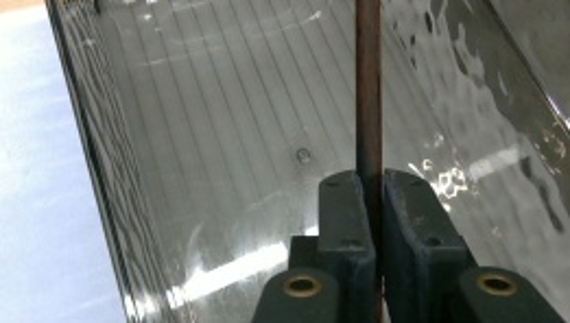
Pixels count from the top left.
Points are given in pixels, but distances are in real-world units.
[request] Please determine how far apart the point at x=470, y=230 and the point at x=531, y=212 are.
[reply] Around 34mm
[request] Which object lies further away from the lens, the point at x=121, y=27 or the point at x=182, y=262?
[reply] The point at x=121, y=27
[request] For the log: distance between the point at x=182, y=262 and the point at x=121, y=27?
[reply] Around 132mm
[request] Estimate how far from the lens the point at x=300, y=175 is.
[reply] Around 226mm
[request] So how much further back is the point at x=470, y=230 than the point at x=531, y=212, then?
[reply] Around 28mm
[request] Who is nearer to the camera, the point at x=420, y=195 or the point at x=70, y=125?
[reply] The point at x=420, y=195
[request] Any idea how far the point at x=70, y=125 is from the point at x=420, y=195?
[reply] Around 201mm
